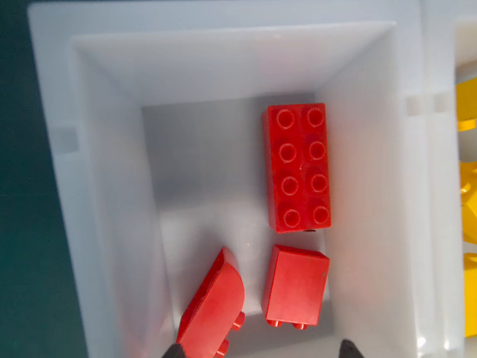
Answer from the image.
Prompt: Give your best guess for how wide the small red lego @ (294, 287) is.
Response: approximately 3.4cm

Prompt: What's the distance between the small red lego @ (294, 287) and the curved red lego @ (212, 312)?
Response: approximately 4.8cm

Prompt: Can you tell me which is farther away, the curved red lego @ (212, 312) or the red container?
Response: the curved red lego

